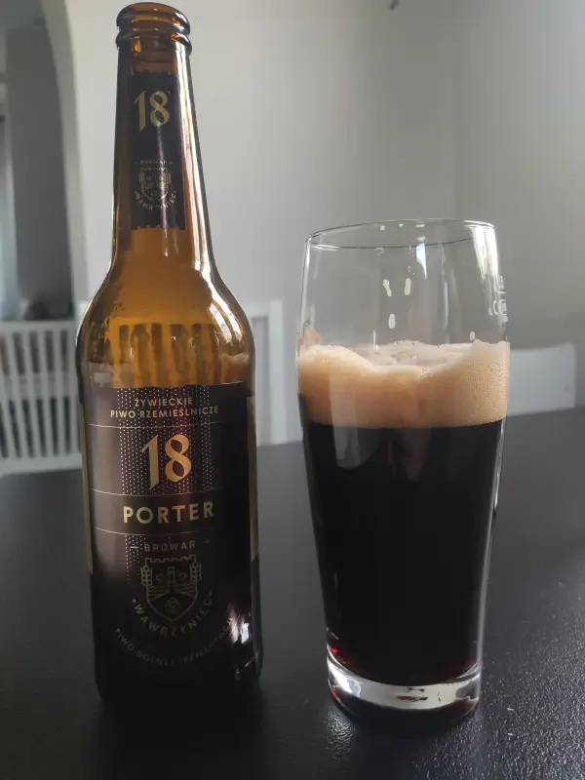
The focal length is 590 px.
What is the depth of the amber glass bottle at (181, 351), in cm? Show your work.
Endpoints: (150, 4), (177, 699)
Actual span ≈ 27.3 cm
Apparent span = √((177 - 150)² + (699 - 4)²) = 696 px
Depth = focal length × actual span / apparent span = 590 × 27.3 / 696 = 23.1 cm
